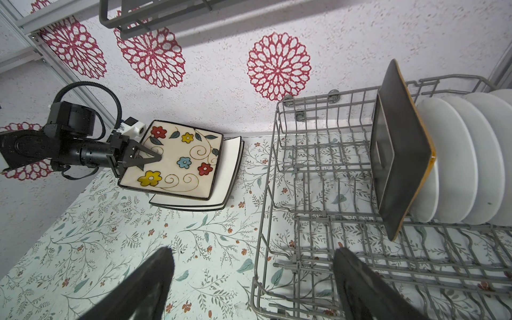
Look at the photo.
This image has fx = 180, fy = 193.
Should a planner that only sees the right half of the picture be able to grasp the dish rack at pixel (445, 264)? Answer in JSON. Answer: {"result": "yes"}
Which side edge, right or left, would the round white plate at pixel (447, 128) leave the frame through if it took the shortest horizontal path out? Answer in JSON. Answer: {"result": "right"}
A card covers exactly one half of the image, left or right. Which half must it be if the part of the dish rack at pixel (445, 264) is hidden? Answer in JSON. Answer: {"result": "right"}
